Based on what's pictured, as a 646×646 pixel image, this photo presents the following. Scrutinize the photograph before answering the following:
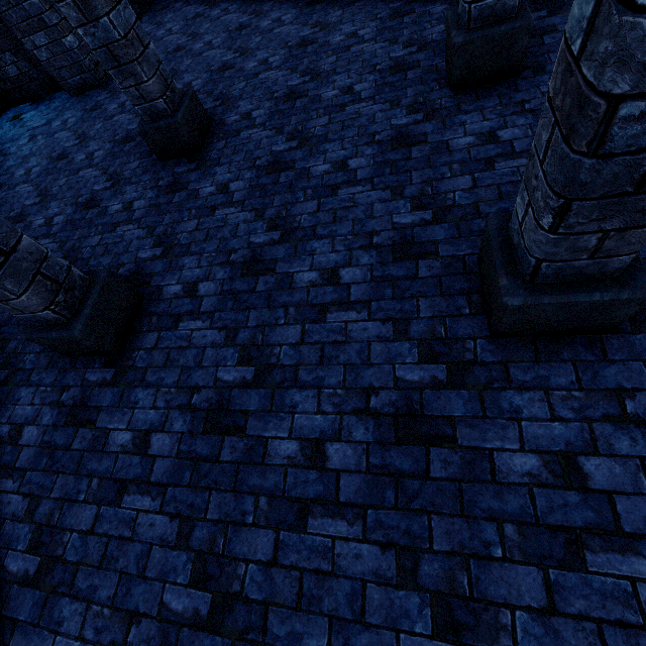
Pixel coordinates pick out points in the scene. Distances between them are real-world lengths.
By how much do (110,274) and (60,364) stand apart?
1.18 meters

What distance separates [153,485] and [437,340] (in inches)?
94.9

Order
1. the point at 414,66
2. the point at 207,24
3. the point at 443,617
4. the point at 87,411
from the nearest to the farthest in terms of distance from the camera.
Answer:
the point at 443,617, the point at 87,411, the point at 414,66, the point at 207,24

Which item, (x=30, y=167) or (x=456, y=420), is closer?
(x=456, y=420)

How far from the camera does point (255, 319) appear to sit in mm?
2938

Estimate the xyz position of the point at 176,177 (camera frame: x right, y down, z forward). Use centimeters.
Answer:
(-202, -201, 445)

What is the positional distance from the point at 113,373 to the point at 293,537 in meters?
2.28

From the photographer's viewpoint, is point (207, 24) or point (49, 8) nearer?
point (49, 8)

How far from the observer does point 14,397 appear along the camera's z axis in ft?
10.9

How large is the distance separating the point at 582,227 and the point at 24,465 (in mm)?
4432

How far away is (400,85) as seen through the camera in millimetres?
4012

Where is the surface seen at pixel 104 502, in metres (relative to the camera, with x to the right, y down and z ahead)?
(-1.70, 1.40, 2.52)

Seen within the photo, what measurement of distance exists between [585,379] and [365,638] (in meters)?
1.97

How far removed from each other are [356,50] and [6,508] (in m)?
6.67

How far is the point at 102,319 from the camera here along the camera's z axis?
2988mm

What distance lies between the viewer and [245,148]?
4.30 metres

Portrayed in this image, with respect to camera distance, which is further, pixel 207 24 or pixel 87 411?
pixel 207 24

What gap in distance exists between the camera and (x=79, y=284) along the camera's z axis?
2.90 m

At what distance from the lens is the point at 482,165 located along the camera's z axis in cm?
305

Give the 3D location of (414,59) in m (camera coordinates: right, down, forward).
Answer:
(1.19, -3.43, 4.20)

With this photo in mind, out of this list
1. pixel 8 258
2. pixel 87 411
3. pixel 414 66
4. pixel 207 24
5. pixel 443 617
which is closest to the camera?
pixel 443 617

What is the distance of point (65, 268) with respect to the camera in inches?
110

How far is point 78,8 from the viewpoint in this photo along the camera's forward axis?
10.8 ft
